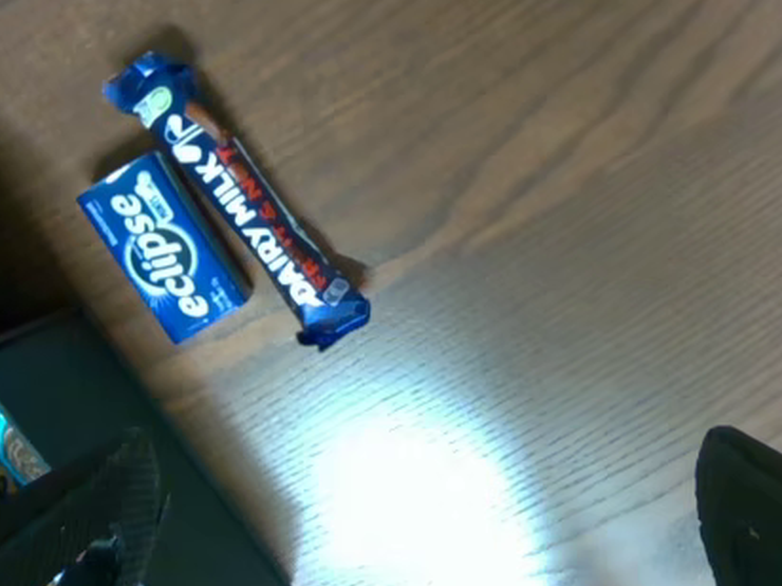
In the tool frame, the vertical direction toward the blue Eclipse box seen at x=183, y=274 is down.
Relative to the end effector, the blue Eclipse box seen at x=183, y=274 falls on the left.
